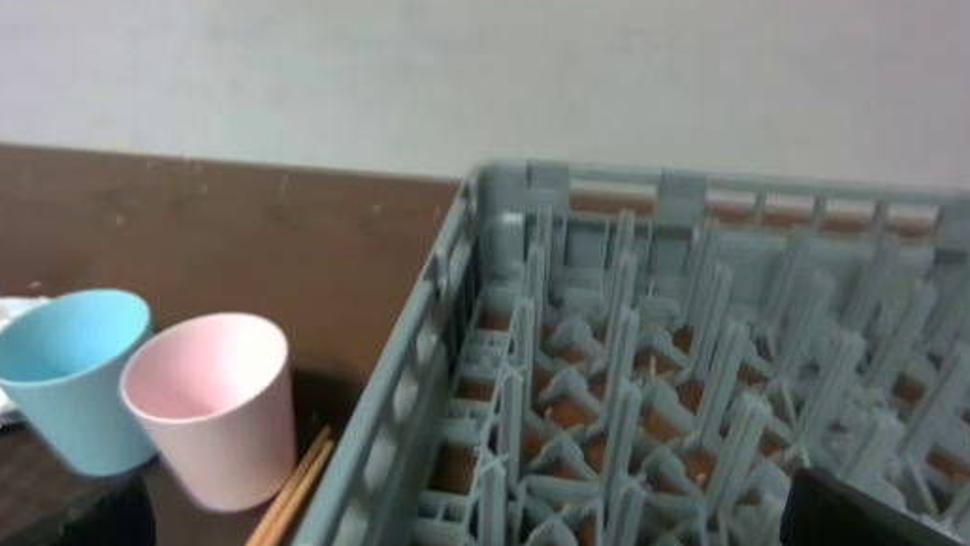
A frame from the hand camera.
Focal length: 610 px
The pinkish-white cup located at column 204, row 386, length end to end? (in inches) Leave out the unit. Answer: 3.9
Please check if the pinkish-white cup located at column 204, row 386's width goes beyond 4 in. Yes or no? Answer: No
Guess how far the light-blue cup located at column 57, row 356 is from the lens. (in inches) Leave out the unit. Answer: 13.1
I'd like the distance from the camera to the pinkish-white cup located at column 204, row 386. (in inches) Leave out the unit. Answer: 12.9
